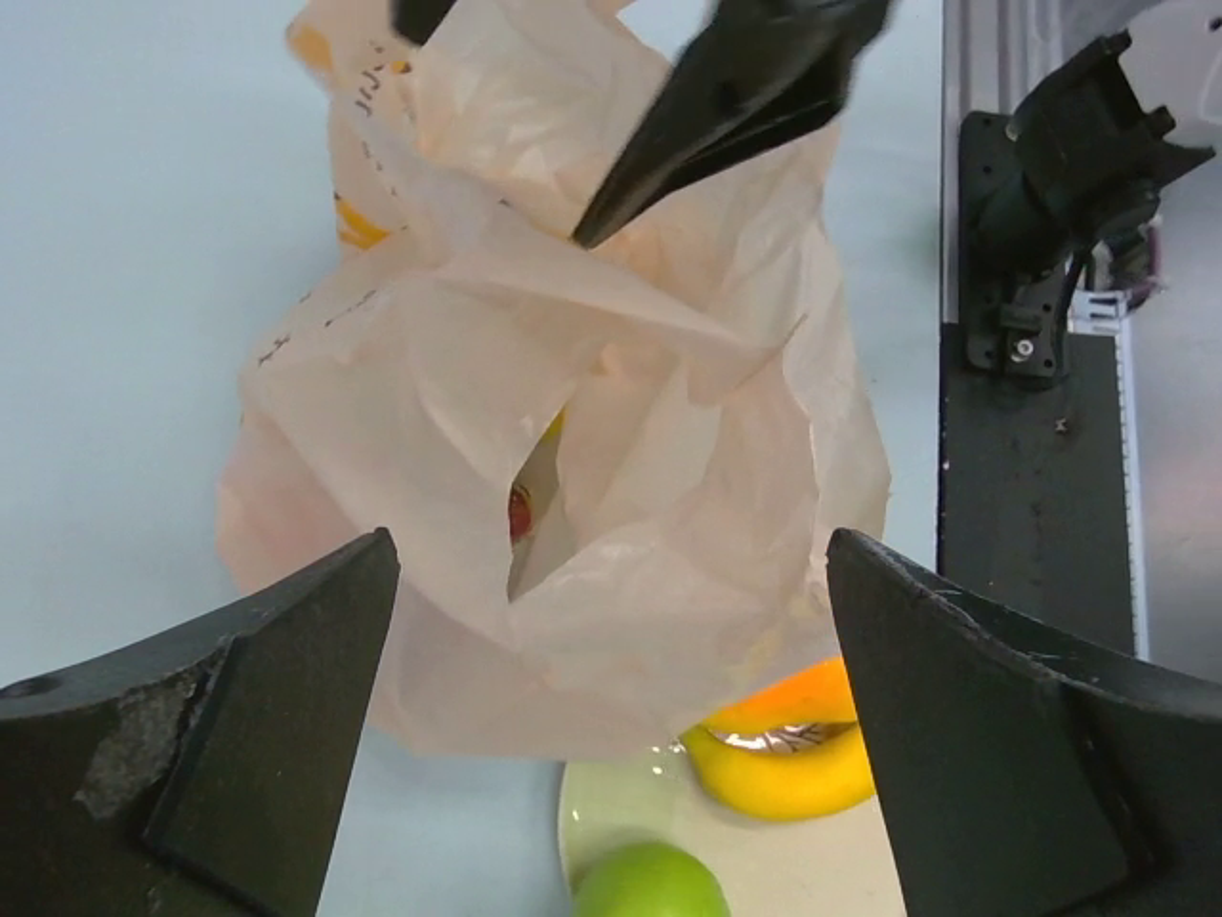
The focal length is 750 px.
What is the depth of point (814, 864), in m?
0.397
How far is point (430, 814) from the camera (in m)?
0.400
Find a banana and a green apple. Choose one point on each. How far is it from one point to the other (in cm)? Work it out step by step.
Banana: at (764, 789), depth ≈ 37.7 cm
Green apple: at (650, 887), depth ≈ 33.8 cm
Gap in the image plane ≈ 6.6 cm
Depth gap = 37.7 - 33.8 = 3.9 cm
Straight-line distance = √(gap in the image plane² + depth gap²) = √(6.6² + 3.9²) = 7.7 cm
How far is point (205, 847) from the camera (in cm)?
8.2
